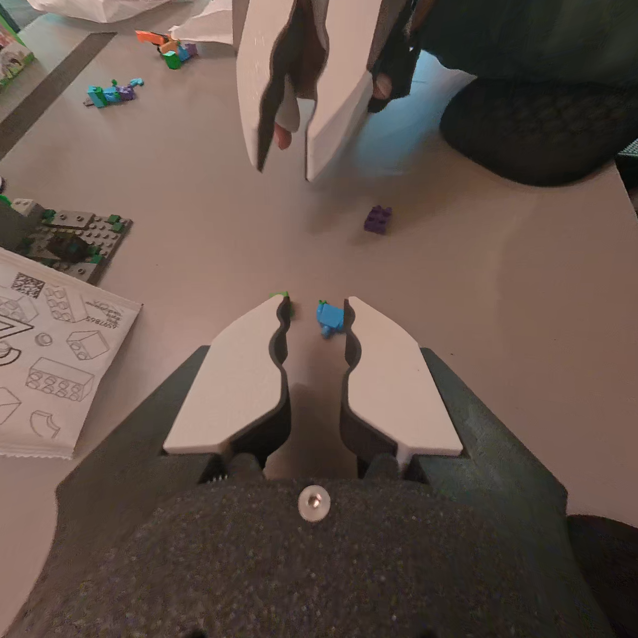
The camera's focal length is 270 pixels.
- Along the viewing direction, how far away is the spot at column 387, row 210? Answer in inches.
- Around 7.7 inches
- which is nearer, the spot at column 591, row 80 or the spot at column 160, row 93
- The spot at column 591, row 80
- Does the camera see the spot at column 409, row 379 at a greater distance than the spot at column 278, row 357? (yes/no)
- No
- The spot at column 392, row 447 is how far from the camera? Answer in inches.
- Around 2.5 inches
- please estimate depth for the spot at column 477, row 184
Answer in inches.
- Around 8.2 inches
